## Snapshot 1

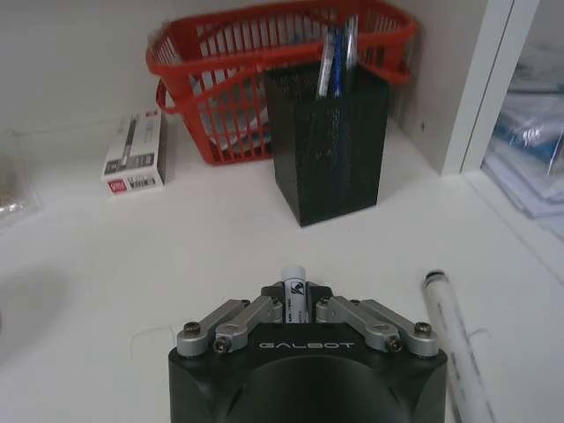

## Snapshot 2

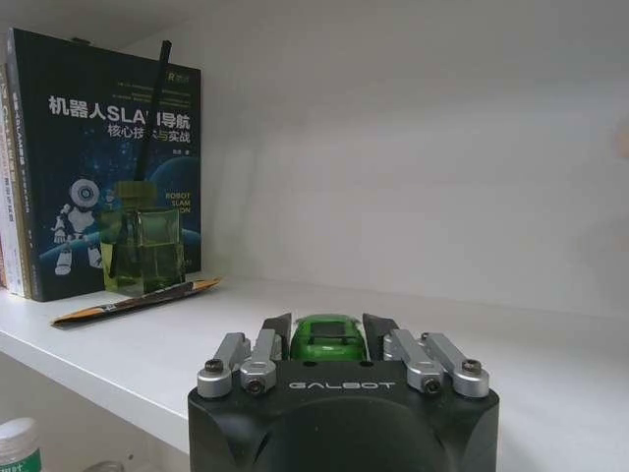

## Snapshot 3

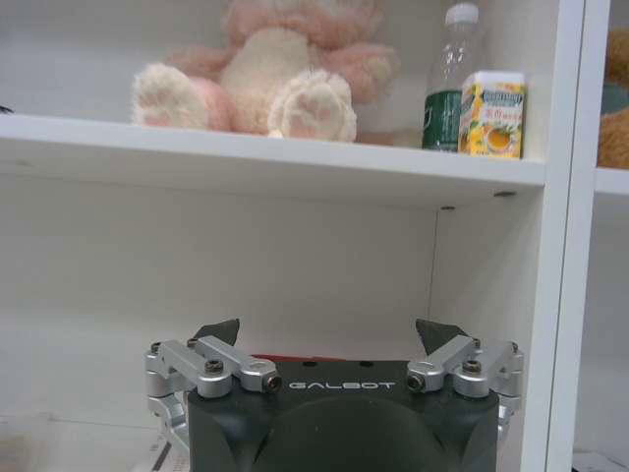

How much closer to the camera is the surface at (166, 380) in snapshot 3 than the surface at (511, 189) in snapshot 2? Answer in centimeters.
13.8 cm
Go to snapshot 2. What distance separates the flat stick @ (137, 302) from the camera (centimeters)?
33.7 cm
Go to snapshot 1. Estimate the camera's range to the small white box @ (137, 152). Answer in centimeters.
36.7 cm
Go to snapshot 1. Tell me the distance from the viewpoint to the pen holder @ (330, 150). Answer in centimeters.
24.9 cm
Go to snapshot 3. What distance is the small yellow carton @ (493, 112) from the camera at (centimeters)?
31.5 cm
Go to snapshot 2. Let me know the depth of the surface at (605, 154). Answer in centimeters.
25.8 cm
